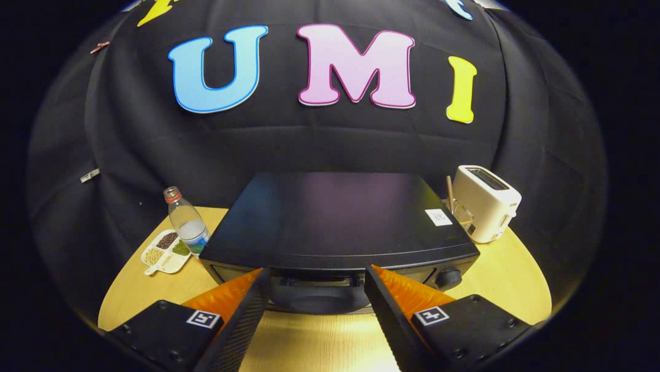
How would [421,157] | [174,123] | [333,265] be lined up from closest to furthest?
[333,265] < [174,123] < [421,157]

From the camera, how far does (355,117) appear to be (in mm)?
582

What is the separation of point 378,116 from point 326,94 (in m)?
0.185

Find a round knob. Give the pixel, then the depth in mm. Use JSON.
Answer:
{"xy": [448, 279], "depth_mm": 182}

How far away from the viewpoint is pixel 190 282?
0.971 ft

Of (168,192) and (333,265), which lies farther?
(168,192)

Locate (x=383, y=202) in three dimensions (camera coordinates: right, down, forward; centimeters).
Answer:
(8.0, 2.8, 28.4)

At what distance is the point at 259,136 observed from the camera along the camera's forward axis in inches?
22.60

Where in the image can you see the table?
(315,351)

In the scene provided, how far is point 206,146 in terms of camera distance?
1.837ft

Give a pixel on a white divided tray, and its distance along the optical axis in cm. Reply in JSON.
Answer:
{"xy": [166, 252], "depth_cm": 35.4}

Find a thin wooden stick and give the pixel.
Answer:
[450,194]

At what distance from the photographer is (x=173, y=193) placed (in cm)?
27.4

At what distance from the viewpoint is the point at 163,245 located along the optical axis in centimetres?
37.5

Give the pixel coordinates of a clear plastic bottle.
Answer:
(185, 218)

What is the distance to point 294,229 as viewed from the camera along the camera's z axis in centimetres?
22.6

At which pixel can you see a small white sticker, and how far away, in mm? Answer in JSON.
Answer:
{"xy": [438, 217], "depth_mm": 248}

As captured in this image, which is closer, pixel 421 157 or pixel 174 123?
pixel 174 123

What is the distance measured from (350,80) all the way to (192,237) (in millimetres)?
619

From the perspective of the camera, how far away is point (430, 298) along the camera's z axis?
87 millimetres

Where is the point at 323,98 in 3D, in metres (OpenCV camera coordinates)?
(-0.016, -0.299, 0.538)

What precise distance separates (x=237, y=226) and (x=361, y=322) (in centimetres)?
27.2

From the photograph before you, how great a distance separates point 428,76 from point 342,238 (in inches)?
26.86
